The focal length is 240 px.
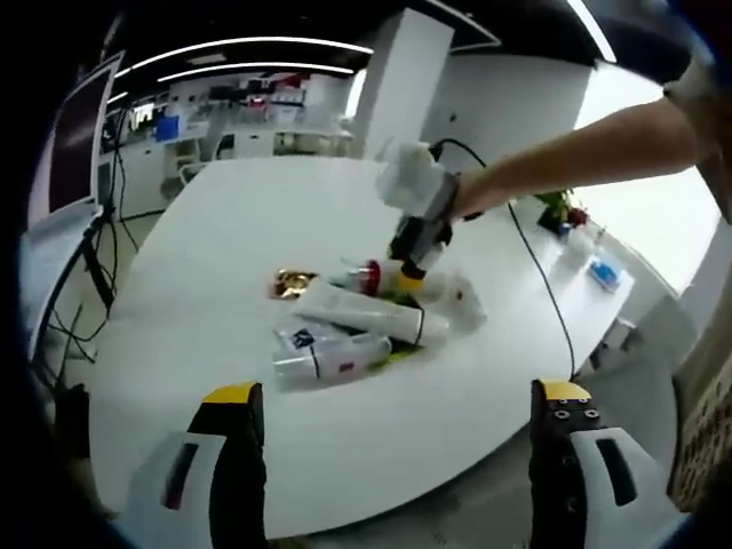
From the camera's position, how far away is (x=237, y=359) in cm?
21.7

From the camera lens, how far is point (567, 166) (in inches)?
7.14

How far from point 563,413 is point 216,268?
16.76 inches

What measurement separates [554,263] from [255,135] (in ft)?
8.066

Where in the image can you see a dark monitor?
(74, 143)

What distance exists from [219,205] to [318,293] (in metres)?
0.414

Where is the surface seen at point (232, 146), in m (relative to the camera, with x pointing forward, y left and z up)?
(1.775, 1.575, 1.350)

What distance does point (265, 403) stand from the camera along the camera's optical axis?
19.2cm

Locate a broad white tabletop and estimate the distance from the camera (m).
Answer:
(206, 343), 0.215 m

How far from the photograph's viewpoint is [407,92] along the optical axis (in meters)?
2.177

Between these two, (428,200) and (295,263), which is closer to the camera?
(428,200)

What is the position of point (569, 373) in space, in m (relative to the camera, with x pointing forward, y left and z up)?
(0.306, -0.305, -0.157)

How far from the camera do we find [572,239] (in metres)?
0.691

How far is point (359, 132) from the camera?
2.514m

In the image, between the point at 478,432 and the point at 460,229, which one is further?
the point at 460,229

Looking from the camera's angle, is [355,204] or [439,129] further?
[439,129]

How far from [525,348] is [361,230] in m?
0.389

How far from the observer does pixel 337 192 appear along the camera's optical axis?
2.146 feet

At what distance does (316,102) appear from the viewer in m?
4.068
